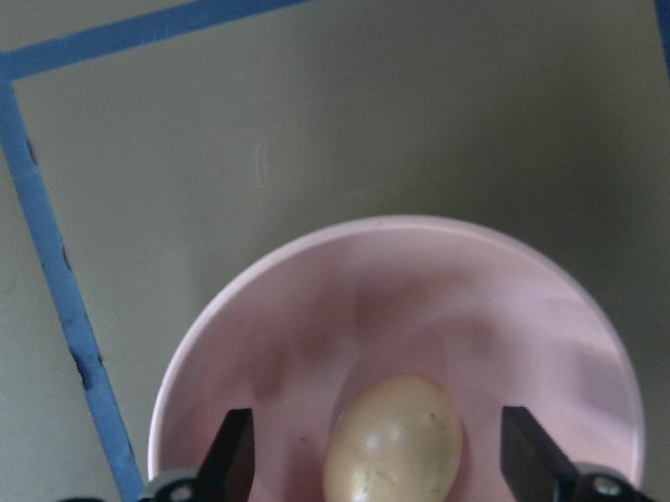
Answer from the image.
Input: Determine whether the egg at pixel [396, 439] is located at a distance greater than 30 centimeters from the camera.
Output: No
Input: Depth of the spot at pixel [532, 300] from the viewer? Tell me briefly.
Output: It's roughly 14.2 centimeters from the lens.
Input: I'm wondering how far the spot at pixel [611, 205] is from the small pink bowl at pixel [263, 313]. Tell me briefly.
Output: My estimate is 13.5 centimeters.
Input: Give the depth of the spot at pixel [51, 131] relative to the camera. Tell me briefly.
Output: Around 17.0 centimeters.
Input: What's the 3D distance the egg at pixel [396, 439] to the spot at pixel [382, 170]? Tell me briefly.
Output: Straight line: 9.2 centimeters.
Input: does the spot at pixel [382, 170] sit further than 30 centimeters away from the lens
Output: No
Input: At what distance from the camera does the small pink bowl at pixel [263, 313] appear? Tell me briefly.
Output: Roughly 14.6 centimeters.
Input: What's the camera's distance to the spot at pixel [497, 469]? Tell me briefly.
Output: Estimated at 17.0 centimeters.
